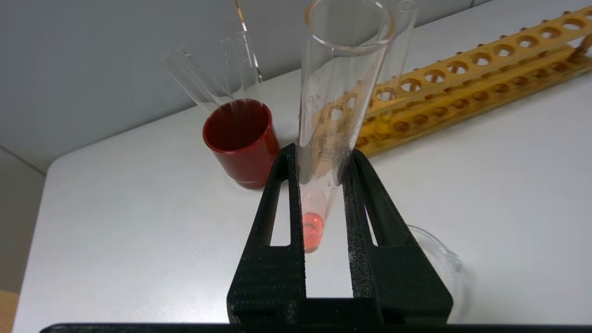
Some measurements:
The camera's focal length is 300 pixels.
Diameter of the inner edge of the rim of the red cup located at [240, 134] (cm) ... 7.3 centimeters
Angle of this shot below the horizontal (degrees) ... 55°
